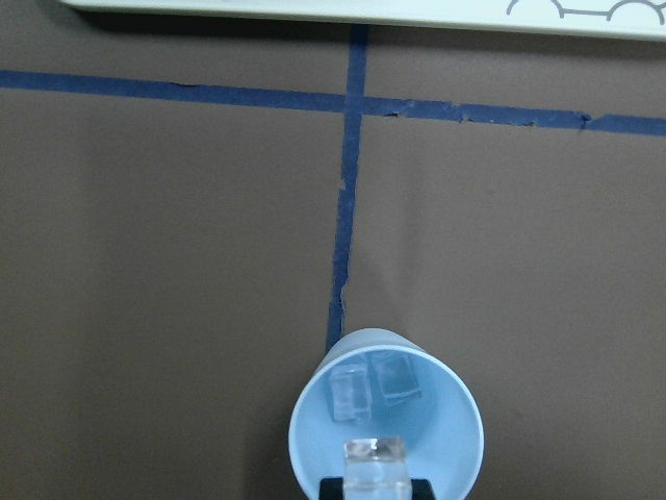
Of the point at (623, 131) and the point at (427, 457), the point at (427, 457) is higher.
